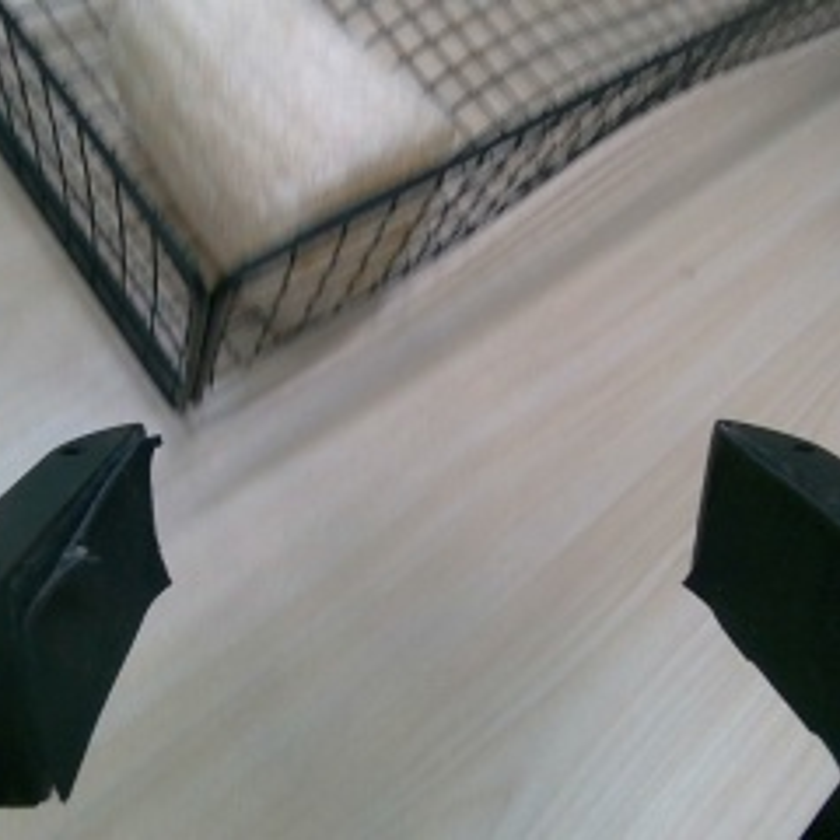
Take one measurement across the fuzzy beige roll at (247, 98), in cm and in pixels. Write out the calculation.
Actual size: about 5.7 cm
Edge pixels: (143, 152), (355, 44)
Apparent size = sqrt((355 - 143)^2 + (152 - 44)^2) = 238 px
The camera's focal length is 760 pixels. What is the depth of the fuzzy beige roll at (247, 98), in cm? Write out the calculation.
Depth = focal length * actual size / apparent size = 760 * 5.7 / 238 = 18.2 cm
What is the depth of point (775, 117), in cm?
31.1
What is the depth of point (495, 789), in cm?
20.4
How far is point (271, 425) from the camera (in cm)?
21.5
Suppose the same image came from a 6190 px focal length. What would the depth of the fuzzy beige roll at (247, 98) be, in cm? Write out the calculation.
Depth = focal length * actual size / apparent size = 6190 * 5.7 / 238 = 148.2 cm
